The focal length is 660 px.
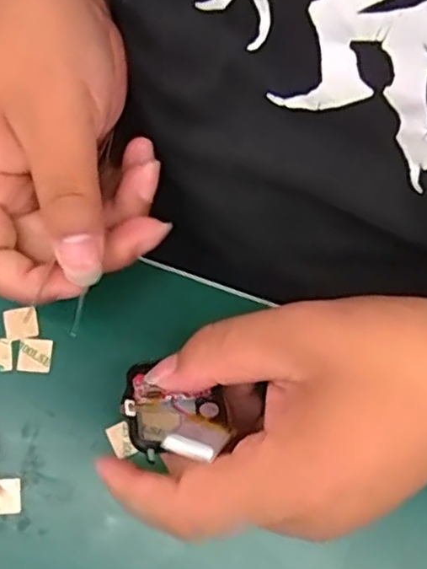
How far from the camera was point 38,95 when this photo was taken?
0.808ft

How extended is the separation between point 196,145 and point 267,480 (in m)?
0.153

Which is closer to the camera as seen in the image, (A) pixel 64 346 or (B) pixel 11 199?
(B) pixel 11 199

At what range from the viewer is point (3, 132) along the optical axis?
248mm

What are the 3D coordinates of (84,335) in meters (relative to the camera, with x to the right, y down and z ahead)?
(-0.061, 0.024, 0.304)

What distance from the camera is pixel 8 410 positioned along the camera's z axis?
291 millimetres

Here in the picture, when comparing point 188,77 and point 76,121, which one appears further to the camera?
point 188,77

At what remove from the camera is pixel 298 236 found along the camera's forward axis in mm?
312

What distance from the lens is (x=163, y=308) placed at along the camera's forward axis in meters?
0.309

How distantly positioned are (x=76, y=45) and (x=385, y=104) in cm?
11.4

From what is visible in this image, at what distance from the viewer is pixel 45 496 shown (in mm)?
283

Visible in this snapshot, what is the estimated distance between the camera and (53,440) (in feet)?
0.951

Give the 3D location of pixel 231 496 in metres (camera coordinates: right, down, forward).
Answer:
(0.006, 0.068, 0.208)

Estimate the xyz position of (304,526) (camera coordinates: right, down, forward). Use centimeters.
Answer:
(2.9, 7.9, 21.3)

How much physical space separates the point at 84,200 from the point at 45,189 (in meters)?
0.015

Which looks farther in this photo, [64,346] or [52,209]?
[64,346]

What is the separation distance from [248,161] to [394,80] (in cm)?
7.4

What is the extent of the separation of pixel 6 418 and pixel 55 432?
2.3 cm

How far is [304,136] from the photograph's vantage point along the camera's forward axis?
27.0 cm

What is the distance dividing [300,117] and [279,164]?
0.023 metres

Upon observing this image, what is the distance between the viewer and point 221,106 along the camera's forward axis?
282 millimetres
